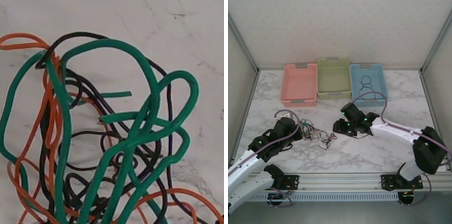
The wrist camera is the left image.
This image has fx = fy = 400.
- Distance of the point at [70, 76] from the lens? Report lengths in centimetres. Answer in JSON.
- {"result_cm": 25.3}
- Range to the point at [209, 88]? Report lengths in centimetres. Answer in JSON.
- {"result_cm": 29.6}
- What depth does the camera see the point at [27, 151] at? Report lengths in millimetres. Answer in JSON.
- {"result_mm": 233}
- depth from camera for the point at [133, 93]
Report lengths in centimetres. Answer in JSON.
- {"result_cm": 27.1}
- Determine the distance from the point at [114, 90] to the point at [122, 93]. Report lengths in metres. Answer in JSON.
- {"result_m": 0.006}
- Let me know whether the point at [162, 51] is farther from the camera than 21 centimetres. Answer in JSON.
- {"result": true}
